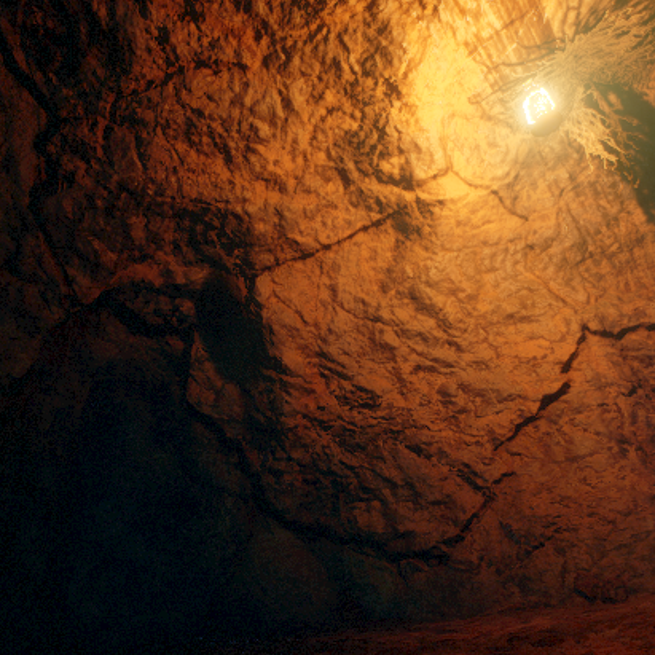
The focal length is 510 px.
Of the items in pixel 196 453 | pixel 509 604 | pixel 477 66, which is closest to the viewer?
pixel 509 604

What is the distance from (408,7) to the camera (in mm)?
4418

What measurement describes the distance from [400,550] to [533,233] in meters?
3.89

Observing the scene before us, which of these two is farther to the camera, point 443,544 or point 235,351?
point 235,351

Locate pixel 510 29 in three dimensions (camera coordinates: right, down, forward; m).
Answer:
(1.64, -2.70, 5.16)

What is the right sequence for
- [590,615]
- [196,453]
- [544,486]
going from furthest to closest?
[196,453]
[544,486]
[590,615]

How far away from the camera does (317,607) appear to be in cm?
507

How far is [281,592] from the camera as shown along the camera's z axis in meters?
5.10

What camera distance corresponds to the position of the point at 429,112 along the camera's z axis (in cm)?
524

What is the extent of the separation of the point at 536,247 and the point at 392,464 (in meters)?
3.02

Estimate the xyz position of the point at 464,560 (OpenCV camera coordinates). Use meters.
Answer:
(1.29, 2.24, 4.83)

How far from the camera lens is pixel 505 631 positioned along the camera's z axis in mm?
3476

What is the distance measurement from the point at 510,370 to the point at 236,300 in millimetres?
3150

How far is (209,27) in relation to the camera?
4.12 metres

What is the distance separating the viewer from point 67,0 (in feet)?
11.9

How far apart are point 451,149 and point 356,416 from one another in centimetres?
305

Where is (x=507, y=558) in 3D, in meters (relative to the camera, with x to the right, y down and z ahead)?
(1.63, 2.13, 4.66)

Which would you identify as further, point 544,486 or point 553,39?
point 553,39

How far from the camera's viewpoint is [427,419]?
19.2ft

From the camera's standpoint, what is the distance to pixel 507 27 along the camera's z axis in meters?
5.13

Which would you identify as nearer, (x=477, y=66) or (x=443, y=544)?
(x=443, y=544)

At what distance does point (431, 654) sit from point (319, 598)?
247 cm

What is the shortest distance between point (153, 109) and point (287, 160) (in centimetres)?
139
